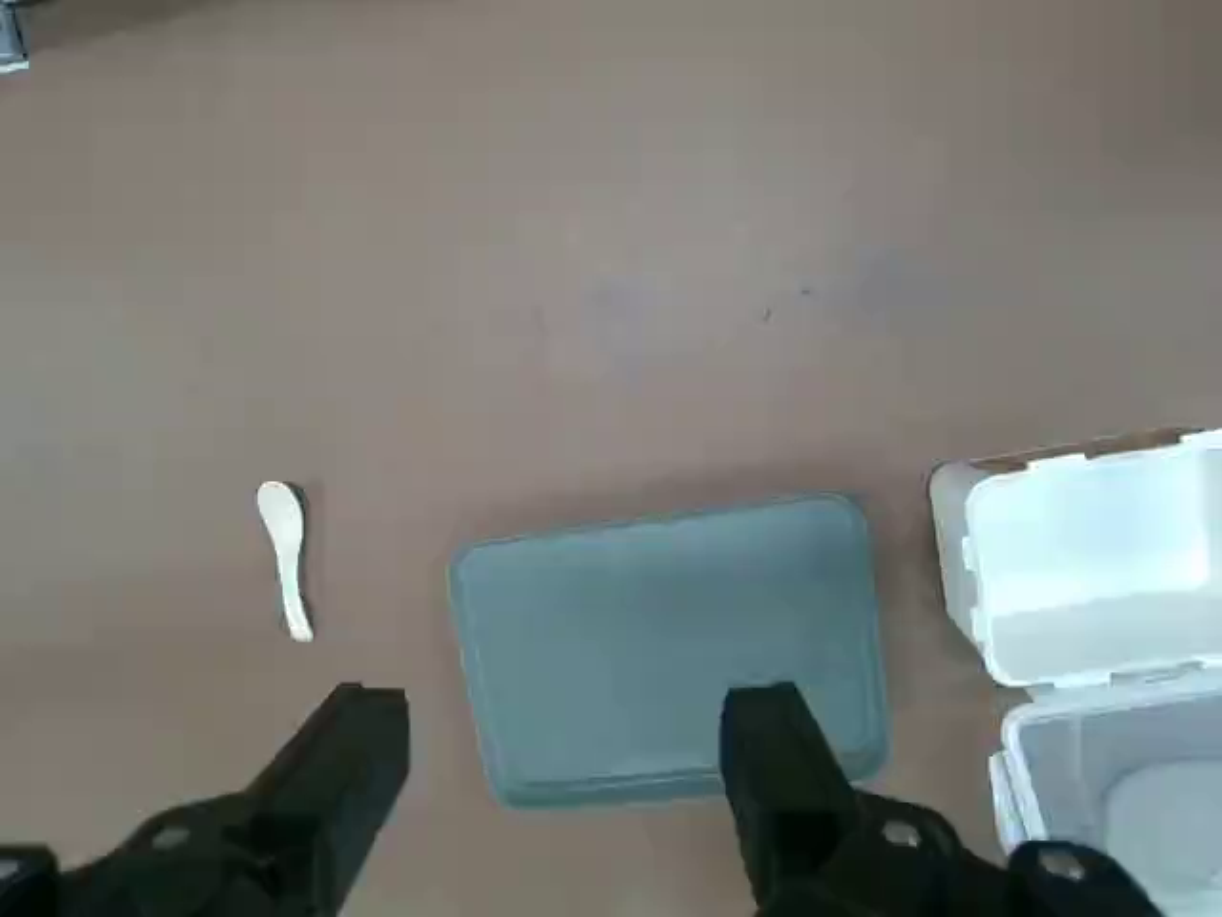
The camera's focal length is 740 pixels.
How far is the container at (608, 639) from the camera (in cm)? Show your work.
Physical size: about 34.9 cm
Edge pixels: (467, 679), (875, 632)
Apparent size = sqrt((875 - 467)^2 + (679 - 632)^2) = 411 px
Distance from the camera = focal length * physical size / apparent size = 740 * 34.9 / 411 = 62.8 cm
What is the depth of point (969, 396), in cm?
57.9
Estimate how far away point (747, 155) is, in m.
0.569
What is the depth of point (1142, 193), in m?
0.545
